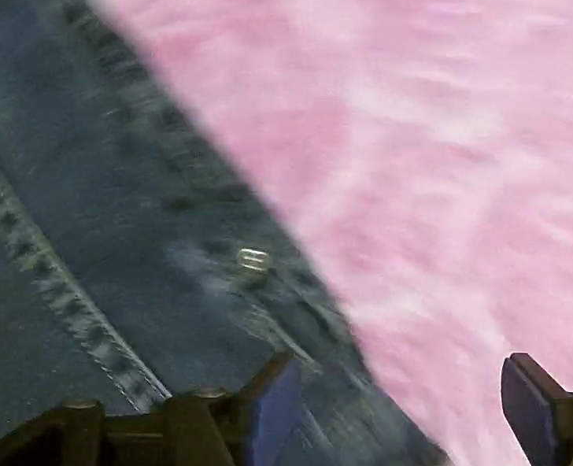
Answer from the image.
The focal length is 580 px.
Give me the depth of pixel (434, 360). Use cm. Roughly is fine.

21 centimeters

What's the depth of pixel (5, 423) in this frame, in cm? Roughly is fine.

17 centimeters

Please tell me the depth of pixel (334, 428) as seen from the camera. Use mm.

196 millimeters

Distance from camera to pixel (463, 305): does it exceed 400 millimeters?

no

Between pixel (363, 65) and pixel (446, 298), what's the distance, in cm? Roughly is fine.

10 centimeters

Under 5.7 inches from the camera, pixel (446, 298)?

no

